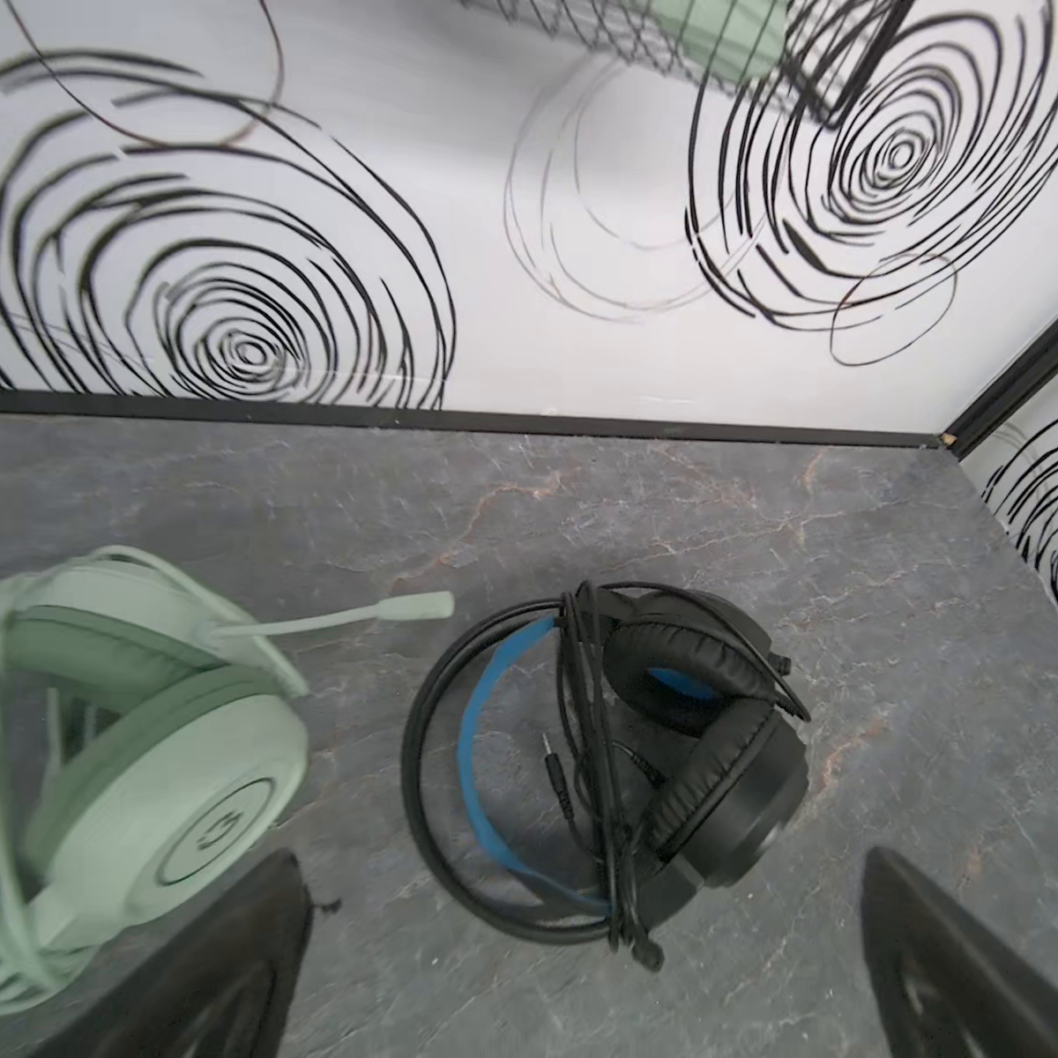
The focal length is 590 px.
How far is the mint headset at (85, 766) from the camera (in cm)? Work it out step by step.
Actual size ≈ 14.9 cm
Edges: (34, 573), (127, 926)
Size in the image = √((127 − 34)² + (926 − 573)²) = 365 px
Depth = focal length × actual size ÷ size in the image = 590 × 14.9 ÷ 365 = 24.1 cm
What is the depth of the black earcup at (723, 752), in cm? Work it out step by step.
Actual size ≈ 8.9 cm
Edges: (650, 840), (766, 702)
Size in the image = √((766 − 650)² + (840 − 702)²) = 180 px
Depth = focal length × actual size ÷ size in the image = 590 × 8.9 ÷ 180 = 29.2 cm
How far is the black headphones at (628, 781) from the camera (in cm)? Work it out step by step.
Actual size ≈ 20.1 cm
Edges: (465, 633), (737, 880)
Size in the image = √((737 − 465)² + (880 − 633)²) = 367 px
Depth = focal length × actual size ÷ size in the image = 590 × 20.1 ÷ 367 = 32.3 cm
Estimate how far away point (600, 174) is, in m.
0.406
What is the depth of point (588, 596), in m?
0.365
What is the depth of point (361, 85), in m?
0.341
